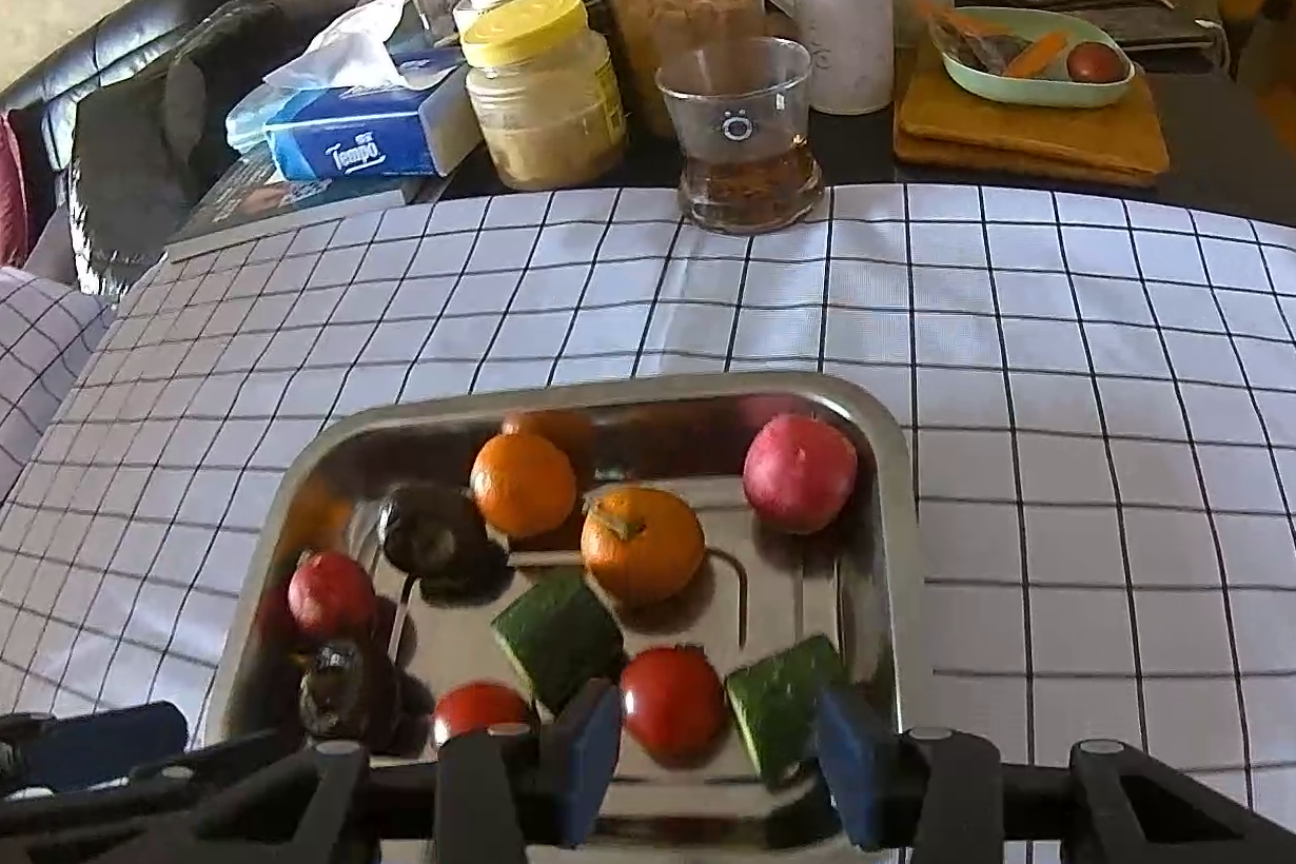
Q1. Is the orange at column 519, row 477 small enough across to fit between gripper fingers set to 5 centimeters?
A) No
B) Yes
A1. B

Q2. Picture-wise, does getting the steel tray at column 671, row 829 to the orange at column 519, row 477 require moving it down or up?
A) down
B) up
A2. B

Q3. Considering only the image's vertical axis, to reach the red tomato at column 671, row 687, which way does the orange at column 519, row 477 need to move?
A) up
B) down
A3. B

